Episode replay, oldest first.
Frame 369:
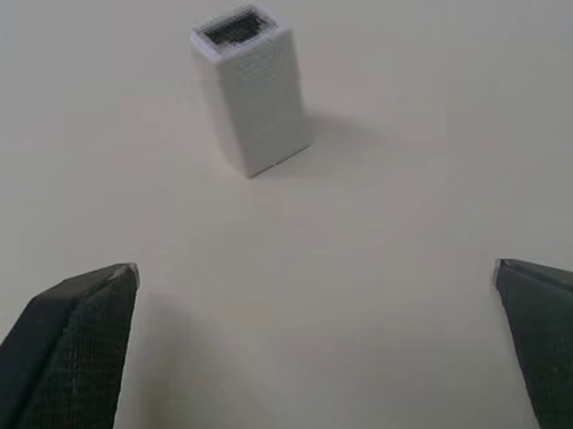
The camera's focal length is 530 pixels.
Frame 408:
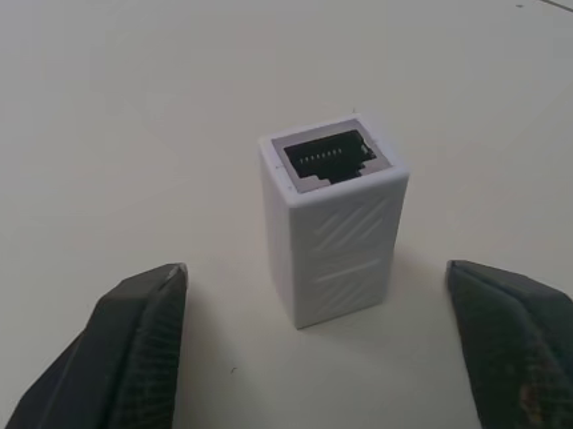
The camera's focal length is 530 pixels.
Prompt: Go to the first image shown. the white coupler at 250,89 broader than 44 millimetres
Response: no

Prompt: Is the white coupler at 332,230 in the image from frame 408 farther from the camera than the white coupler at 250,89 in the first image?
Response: no

